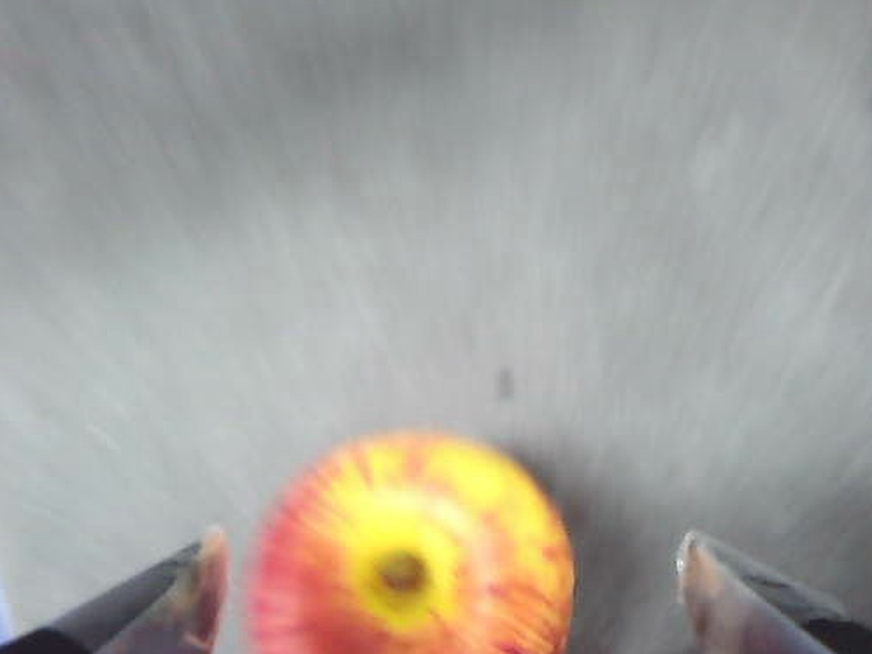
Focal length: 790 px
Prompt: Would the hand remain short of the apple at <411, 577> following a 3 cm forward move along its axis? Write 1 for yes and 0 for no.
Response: 0

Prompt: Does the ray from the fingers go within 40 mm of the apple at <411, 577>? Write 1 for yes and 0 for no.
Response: 1

